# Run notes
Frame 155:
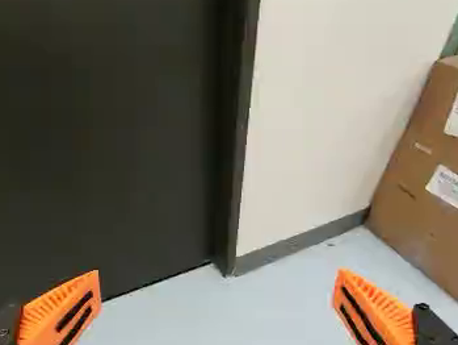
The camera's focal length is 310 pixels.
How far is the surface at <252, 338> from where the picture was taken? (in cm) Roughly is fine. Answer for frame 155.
96

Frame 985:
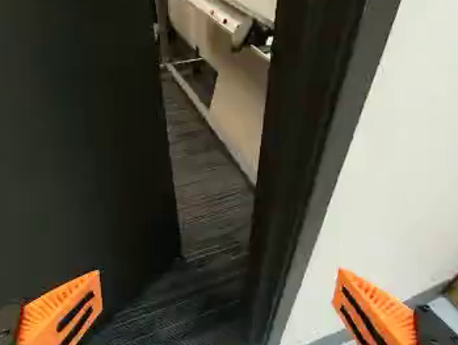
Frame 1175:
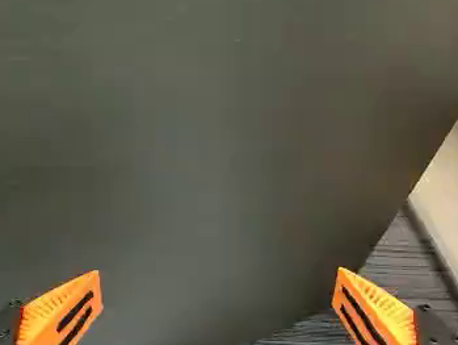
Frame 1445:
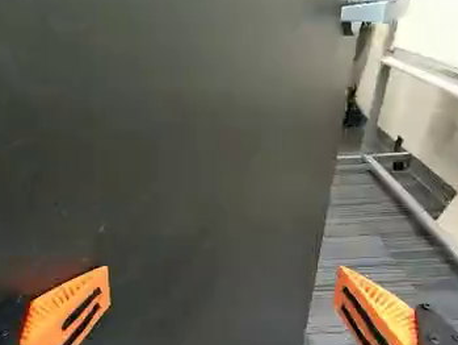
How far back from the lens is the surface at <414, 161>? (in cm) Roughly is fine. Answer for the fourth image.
202

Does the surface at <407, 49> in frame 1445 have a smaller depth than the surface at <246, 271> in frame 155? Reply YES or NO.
NO.

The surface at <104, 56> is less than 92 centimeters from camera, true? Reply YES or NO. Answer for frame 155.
YES.

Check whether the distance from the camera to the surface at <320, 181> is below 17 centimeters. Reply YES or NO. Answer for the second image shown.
NO.

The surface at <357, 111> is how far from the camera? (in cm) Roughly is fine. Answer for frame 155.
101

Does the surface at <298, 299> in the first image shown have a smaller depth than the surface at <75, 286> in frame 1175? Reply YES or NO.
NO.

